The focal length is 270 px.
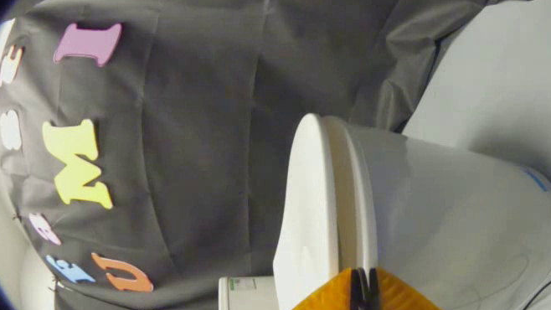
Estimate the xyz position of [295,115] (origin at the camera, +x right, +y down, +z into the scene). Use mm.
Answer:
(64, -157, 931)

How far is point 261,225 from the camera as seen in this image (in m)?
1.118

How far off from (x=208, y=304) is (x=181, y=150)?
1054mm

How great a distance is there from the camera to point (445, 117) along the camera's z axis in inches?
23.01

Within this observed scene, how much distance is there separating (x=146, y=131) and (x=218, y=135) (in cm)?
28.2

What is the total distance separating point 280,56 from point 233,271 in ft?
3.632

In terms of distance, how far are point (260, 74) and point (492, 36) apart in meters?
0.689

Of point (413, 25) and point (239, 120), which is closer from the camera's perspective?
point (413, 25)

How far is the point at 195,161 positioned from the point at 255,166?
0.228m

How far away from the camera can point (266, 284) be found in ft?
1.957

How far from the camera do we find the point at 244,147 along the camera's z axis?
961 mm

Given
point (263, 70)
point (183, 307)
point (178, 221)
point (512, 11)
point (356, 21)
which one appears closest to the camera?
point (512, 11)

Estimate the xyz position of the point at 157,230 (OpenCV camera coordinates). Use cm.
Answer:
(-54.7, 35.6, 106.2)

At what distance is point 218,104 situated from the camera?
2.902ft

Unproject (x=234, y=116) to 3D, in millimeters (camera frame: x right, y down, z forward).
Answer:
(-147, -145, 908)

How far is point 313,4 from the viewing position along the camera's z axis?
688 millimetres

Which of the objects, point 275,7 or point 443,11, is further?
point 275,7

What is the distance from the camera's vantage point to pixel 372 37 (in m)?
0.737

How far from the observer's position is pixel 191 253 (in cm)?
114.2

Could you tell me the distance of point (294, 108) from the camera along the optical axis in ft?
3.016

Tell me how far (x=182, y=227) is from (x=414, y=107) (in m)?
1.054

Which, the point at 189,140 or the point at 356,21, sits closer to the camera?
the point at 356,21

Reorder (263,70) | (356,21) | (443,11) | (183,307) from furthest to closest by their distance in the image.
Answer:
(183,307) > (263,70) > (356,21) > (443,11)
